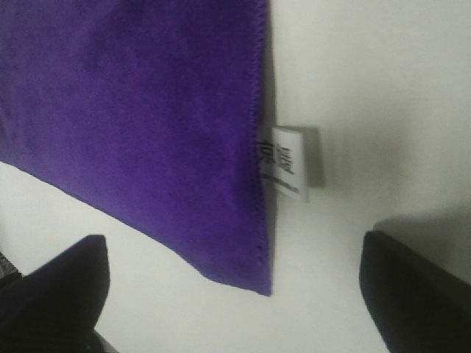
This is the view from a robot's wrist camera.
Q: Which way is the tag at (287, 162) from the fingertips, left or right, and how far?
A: Right: 1.6 cm.
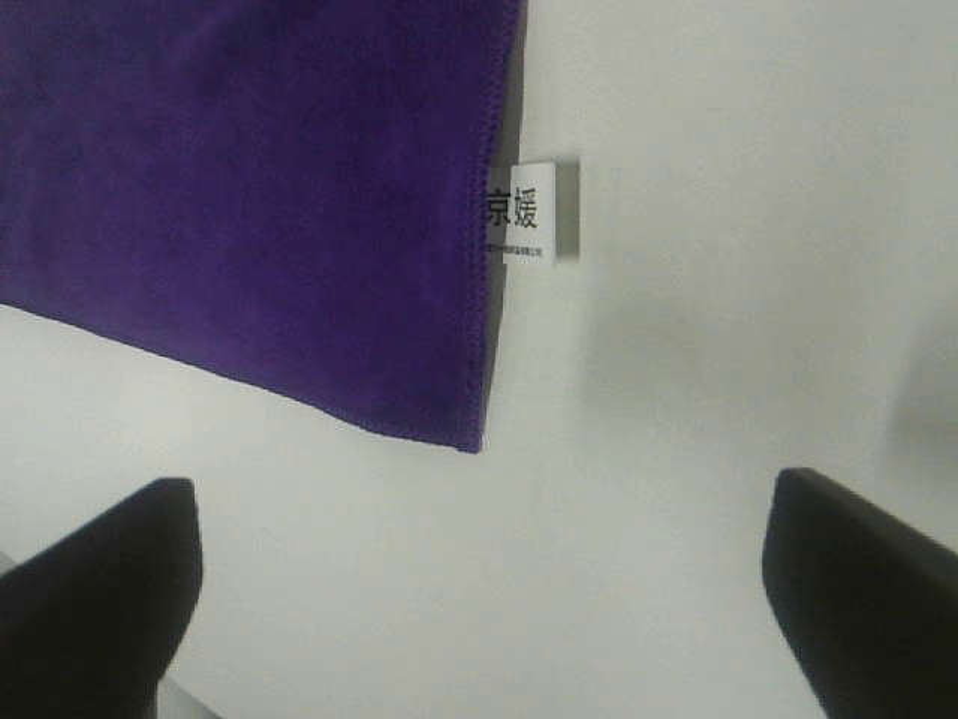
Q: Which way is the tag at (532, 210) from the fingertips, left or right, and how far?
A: Right: 1.3 cm.
